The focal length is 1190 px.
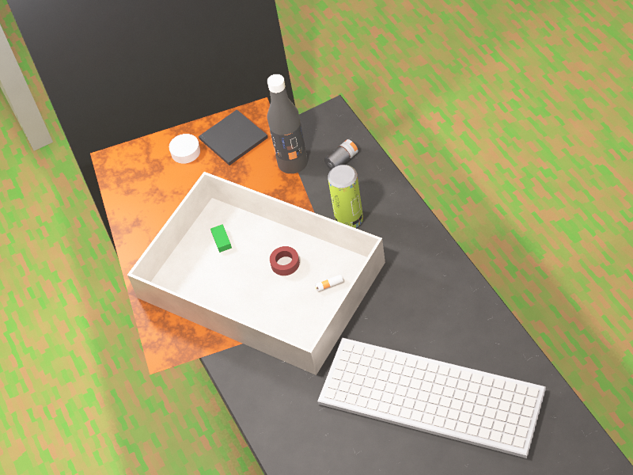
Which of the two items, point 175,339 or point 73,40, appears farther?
point 73,40

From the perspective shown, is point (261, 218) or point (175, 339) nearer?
point (175, 339)

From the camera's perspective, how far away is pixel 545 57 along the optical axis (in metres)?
3.341

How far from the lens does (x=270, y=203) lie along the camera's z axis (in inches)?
87.15

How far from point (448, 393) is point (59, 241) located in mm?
1496

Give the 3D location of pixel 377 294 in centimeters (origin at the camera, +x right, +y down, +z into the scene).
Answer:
(10.9, 10.1, 213.7)

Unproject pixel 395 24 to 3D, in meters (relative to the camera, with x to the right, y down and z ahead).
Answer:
(0.230, -0.622, 3.488)

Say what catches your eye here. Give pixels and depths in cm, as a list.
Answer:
- block [221, 238]: 222.9 cm

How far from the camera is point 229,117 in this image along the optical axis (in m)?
2.422

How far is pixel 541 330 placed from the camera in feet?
9.257

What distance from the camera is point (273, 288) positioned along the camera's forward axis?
7.110 feet

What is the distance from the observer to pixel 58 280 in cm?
307.8

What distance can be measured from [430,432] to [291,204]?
50.1 centimetres

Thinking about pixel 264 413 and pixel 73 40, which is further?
pixel 73 40

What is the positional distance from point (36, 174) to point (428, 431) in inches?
68.01

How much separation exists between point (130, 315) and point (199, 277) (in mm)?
833

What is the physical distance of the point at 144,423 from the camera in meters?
2.799

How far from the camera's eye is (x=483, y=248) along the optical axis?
298.0 cm
